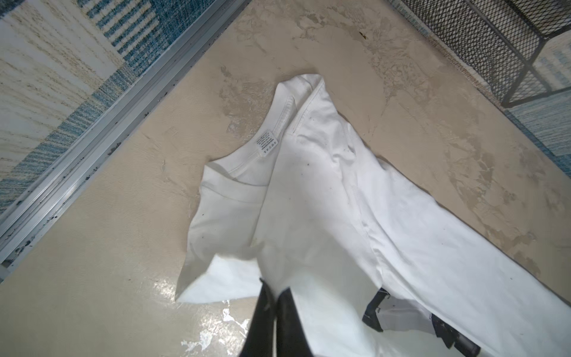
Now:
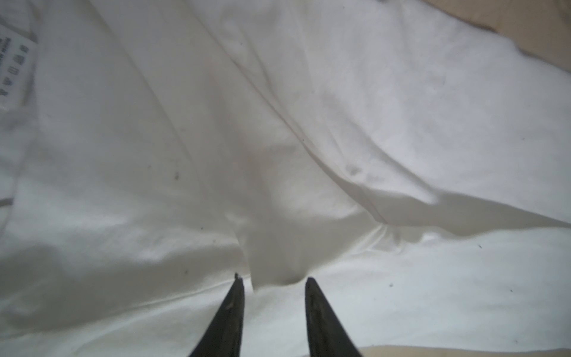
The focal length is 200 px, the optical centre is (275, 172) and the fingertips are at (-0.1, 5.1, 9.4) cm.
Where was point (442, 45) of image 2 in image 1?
[406, 190]
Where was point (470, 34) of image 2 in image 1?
[417, 190]
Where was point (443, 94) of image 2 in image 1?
[405, 208]
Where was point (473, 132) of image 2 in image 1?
[418, 230]
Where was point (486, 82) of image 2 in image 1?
[424, 210]
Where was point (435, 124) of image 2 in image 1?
[401, 219]
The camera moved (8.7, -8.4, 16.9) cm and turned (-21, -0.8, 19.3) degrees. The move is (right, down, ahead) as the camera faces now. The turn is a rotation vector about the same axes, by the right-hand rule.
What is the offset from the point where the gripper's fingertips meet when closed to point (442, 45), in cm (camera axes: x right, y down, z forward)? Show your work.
Same point in image 1: (406, 190)
Lens distortion: small
Corrected for the turn = (406, 190) rotated by (21, 0.8, -19.3) degrees = (406, 66)
Parallax in x = 406 - 442 = -36 px
Pixels from centre = 406 - 275 = 131 px
Depth = (focal length × move right - pixels from centre × move ahead) / parallax = (200 × 8.7 - 131 × 16.9) / (-36) = (1740 - 2213.9) / (-36) = -473.9 / (-36) = 13.2 cm
Right of the camera ≈ 11.1 cm
Down from the camera ≈ -7.9 cm
Offset = (right, down, depth) - fingertips = (11.1, -7.9, 13.2) - (-0.1, 5.1, 9.4) = (11.2, -13.0, 3.8) cm
Between the fingers? no
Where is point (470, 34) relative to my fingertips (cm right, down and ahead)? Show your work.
Same point in image 1: (417, 190)
Lens distortion: small
Corrected for the turn = (417, 190) rotated by (21, 0.8, -19.3) degrees = (418, 62)
Parallax in x = 418 - 470 = -52 px
Pixels from centre = 418 - 275 = 143 px
Depth = (focal length × move right - pixels from centre × move ahead) / parallax = (200 × 8.7 - 143 × 16.9) / (-52) = (1740 - 2416.7) / (-52) = -676.7 / (-52) = 13.0 cm
Right of the camera ≈ 12.8 cm
Down from the camera ≈ -8.3 cm
Offset = (right, down, depth) - fingertips = (12.8, -8.3, 13.0) - (-0.1, 5.1, 9.4) = (12.9, -13.4, 3.6) cm
Between the fingers? no
